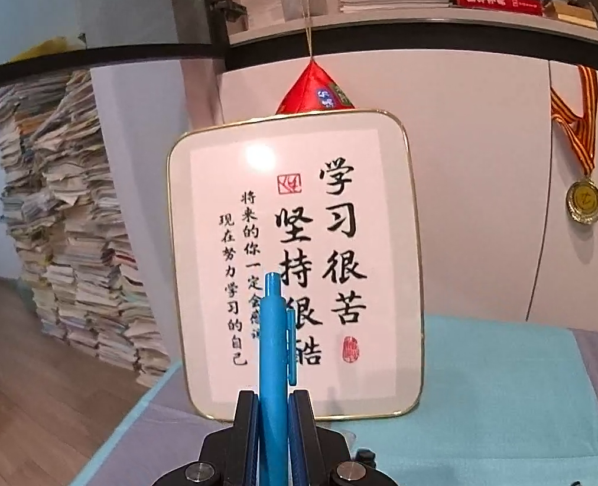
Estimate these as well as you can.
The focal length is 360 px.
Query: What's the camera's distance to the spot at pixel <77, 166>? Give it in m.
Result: 0.832
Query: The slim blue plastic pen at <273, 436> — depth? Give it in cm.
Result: 10.2
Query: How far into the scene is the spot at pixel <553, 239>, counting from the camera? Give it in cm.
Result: 46.7
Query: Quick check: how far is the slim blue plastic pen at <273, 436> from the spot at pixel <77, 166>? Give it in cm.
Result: 97.3
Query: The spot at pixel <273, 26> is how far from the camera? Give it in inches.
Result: 20.8
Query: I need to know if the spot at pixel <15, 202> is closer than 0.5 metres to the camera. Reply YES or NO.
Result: NO.
